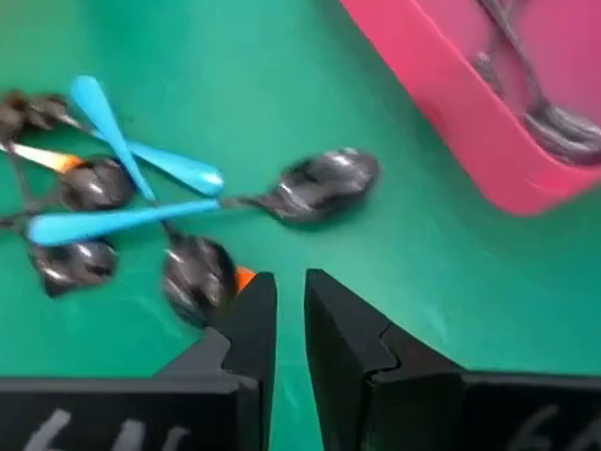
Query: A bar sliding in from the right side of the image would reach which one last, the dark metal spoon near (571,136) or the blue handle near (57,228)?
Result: the blue handle
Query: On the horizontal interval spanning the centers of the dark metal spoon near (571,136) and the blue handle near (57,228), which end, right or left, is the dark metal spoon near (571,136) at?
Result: right
